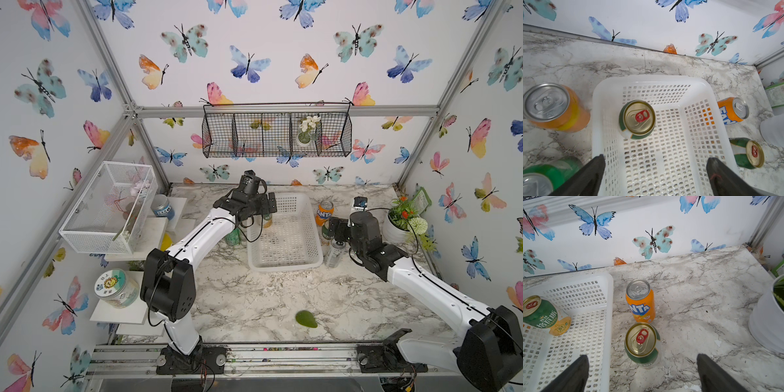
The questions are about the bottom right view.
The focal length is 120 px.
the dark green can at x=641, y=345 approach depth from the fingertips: 75 mm
